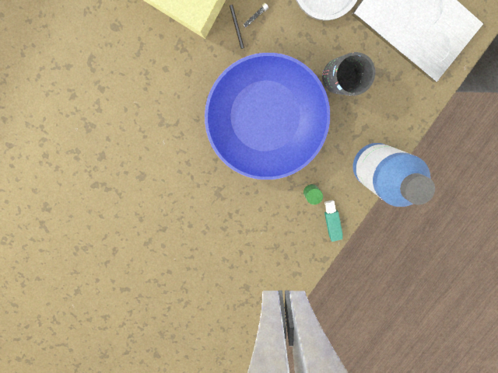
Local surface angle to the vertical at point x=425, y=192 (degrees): 90
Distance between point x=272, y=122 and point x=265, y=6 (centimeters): 13.5
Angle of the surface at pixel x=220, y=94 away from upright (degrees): 36
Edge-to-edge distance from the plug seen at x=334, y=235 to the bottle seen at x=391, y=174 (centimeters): 4.3
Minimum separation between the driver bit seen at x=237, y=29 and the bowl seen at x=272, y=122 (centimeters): 2.9
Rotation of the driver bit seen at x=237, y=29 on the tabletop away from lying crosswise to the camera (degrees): 74
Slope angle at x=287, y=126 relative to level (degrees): 0
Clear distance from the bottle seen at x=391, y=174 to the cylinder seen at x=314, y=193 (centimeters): 5.1
